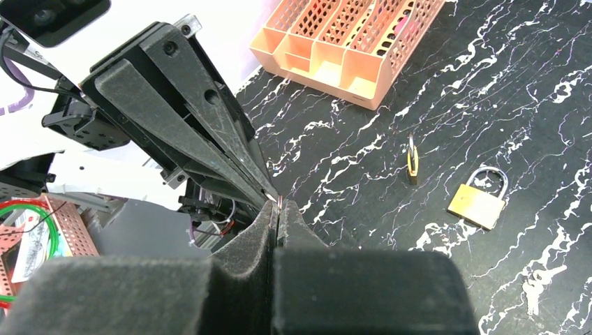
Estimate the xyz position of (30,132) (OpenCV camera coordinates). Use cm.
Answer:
(-27.9, -3.9, 31.3)

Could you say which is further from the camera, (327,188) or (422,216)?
(327,188)

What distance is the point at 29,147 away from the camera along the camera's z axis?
33.5cm

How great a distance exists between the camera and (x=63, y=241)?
0.719 meters

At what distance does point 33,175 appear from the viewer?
41.8cm

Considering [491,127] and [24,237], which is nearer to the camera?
[491,127]

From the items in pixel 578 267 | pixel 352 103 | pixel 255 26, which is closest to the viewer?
pixel 578 267

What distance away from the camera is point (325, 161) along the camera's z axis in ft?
2.038

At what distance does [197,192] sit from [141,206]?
325mm

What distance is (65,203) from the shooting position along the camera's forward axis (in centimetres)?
81.4

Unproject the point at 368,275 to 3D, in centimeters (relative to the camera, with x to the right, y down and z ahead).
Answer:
(0.8, 1.1, 3.2)

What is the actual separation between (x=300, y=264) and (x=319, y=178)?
0.581 metres

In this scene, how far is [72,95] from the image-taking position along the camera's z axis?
259 mm

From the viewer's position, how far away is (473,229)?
47.6 cm

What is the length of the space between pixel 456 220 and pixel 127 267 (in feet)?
1.773

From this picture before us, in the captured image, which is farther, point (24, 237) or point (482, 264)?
point (24, 237)

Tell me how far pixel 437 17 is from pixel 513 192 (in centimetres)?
41.1

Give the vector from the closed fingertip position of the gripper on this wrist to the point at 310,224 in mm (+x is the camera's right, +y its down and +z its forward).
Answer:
(34, 86, 434)

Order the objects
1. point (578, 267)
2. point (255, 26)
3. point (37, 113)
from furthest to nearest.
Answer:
point (255, 26), point (578, 267), point (37, 113)

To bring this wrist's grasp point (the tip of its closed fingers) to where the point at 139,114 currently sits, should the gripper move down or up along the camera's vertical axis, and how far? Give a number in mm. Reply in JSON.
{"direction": "up", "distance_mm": 48}

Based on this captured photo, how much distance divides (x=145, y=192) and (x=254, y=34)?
504mm

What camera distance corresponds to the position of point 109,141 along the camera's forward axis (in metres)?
0.293

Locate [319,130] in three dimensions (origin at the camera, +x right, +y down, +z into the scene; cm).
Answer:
(4.9, -8.6, 65.5)

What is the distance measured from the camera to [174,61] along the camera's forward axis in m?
0.164

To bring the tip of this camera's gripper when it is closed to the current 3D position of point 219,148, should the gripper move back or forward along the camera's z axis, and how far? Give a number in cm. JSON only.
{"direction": "forward", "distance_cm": 3.3}

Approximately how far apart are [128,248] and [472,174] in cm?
76.9

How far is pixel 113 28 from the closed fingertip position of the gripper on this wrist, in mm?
125
